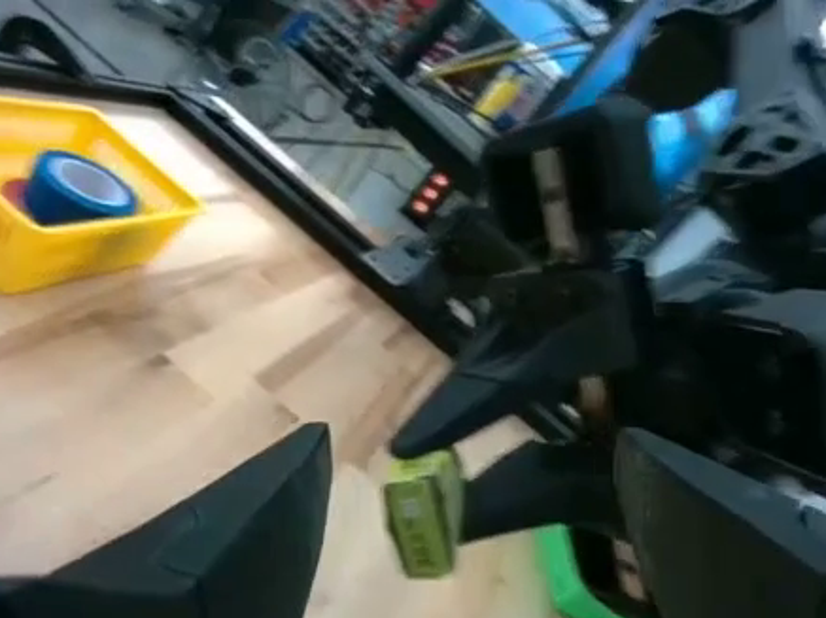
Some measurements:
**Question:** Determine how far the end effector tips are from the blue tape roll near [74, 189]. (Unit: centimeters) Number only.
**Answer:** 36

